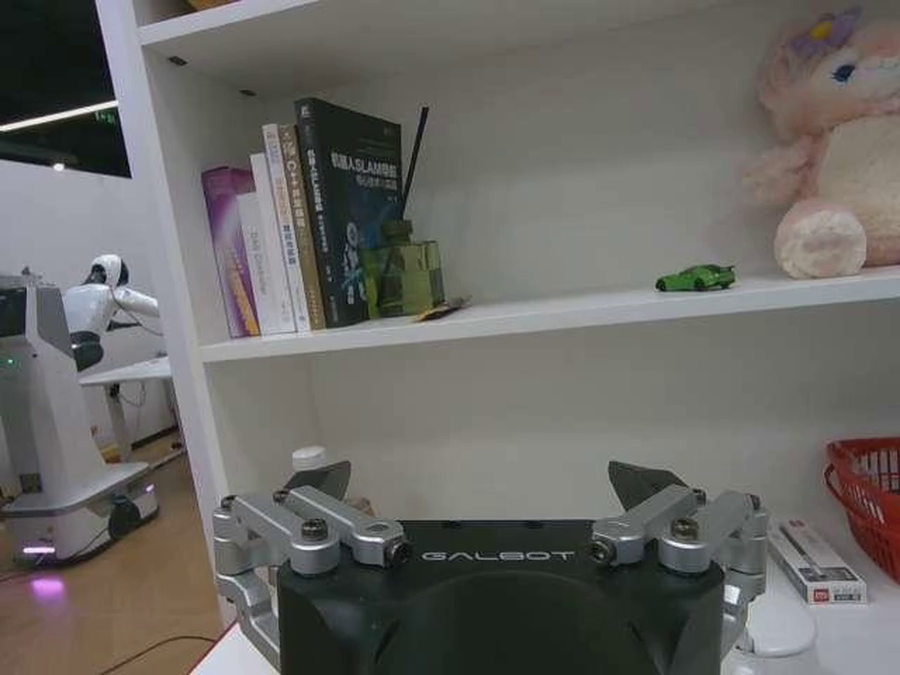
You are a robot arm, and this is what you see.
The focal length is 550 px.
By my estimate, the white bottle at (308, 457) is 65.4cm from the camera.
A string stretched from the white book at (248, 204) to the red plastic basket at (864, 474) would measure 84.8cm.
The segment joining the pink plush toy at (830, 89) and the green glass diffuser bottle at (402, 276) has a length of 50.5cm.
